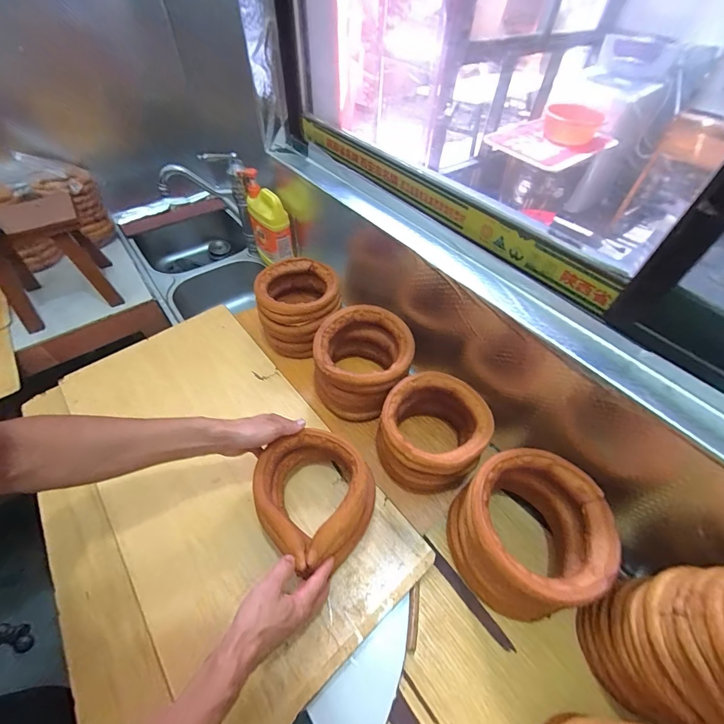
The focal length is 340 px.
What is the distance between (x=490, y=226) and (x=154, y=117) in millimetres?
1257

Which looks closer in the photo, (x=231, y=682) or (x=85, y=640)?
(x=231, y=682)

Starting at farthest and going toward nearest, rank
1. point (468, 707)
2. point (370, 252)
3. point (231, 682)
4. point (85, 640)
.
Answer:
point (370, 252) → point (85, 640) → point (468, 707) → point (231, 682)

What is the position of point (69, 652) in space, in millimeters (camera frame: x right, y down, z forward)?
(-441, 437, 511)

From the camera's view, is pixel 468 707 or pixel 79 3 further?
pixel 79 3

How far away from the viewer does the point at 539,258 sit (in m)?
0.529

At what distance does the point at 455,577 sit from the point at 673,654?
279 millimetres

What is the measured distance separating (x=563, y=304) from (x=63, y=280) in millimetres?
1340

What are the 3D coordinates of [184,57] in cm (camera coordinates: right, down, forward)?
(-55.6, -95.2, 106.0)

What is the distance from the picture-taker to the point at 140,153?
4.051 feet

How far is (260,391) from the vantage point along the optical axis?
782 millimetres

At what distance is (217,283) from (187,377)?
1.650ft

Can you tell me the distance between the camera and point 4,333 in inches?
34.20

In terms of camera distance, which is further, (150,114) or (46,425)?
(150,114)

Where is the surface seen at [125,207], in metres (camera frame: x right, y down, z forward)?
(-0.900, -0.587, 1.286)

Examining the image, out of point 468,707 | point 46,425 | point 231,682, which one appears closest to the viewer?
point 231,682

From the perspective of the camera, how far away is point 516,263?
0.560 metres

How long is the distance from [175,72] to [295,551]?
1.435m

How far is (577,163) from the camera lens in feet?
7.196

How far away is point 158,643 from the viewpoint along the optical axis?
501 mm

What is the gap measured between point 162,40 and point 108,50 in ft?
0.572

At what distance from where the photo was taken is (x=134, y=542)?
588 millimetres

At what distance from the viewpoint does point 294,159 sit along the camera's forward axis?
0.912 metres
